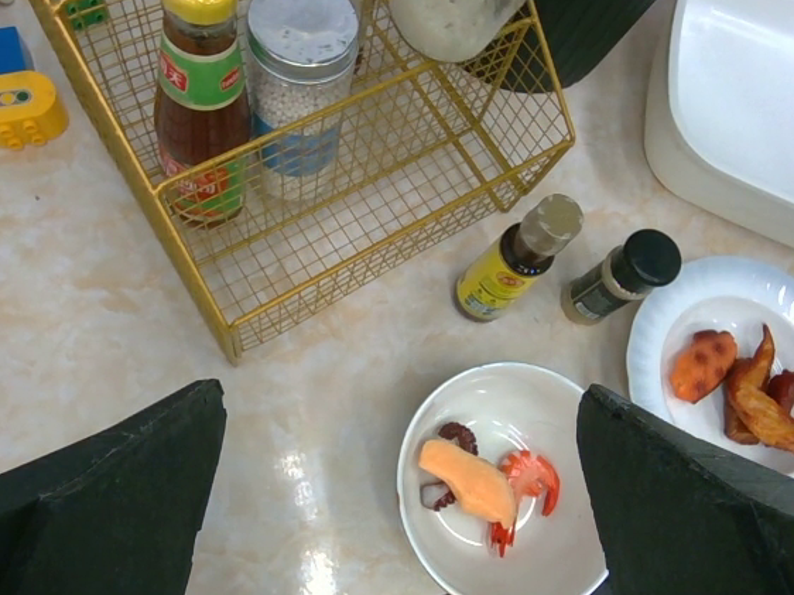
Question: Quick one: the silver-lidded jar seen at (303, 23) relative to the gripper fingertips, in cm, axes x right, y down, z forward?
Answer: [-4.6, -16.8, 15.5]

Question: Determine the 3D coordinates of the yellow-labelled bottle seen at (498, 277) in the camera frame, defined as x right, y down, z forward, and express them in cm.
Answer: [6.8, -2.8, 40.3]

